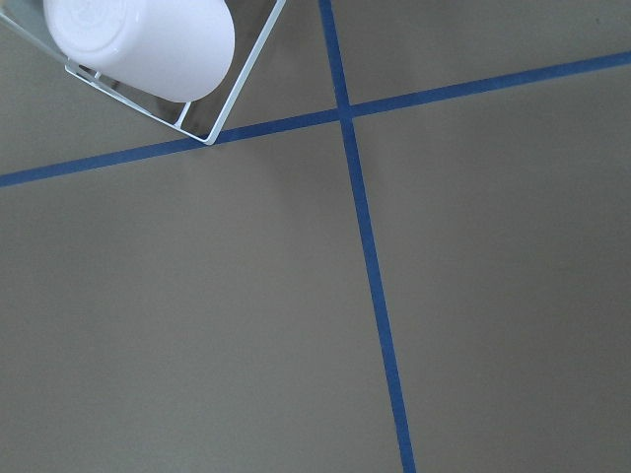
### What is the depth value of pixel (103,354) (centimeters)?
approximately 38.3 centimetres

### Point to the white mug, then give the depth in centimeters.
(139,40), 21.9 centimetres

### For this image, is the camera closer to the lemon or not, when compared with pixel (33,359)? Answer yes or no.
can't see any lemon

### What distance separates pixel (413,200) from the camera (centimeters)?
approximately 36.6 centimetres

